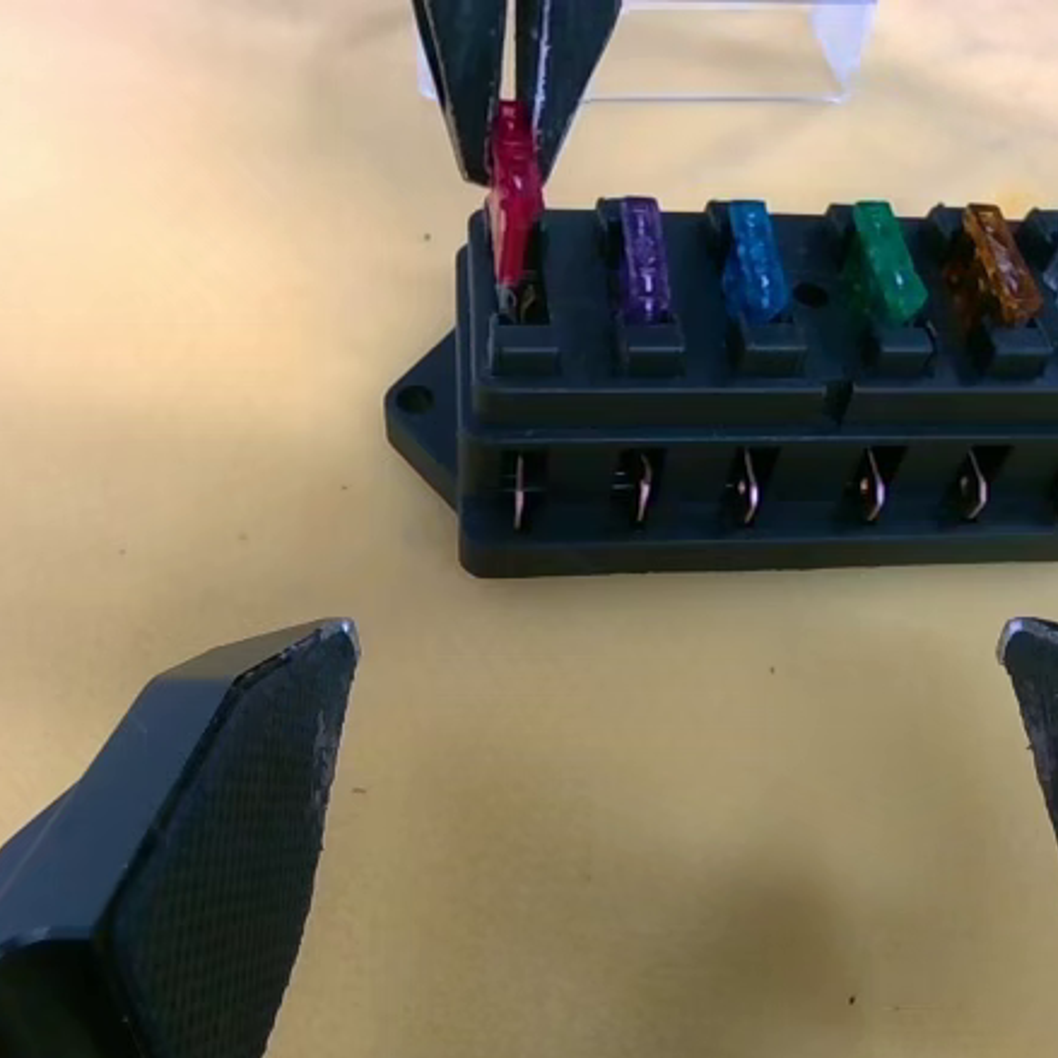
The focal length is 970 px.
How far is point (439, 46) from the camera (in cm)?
12.2
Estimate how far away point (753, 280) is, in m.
0.13
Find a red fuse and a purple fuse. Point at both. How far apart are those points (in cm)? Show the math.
Red fuse: at (512, 150), depth: about 12.5 cm
Purple fuse: at (642, 271), depth: about 13.0 cm
Offset across the image: about 2.2 cm
Depth offset = 13.0 - 12.5 = 0.5 cm
Straight-line distance = sqrt(offset across the image^2 + depth offset^2) = sqrt(2.2^2 + 0.5^2) = 2.3 cm
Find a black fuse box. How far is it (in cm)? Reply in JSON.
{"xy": [823, 435], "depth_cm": 13.6}
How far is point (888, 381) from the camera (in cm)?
13.2
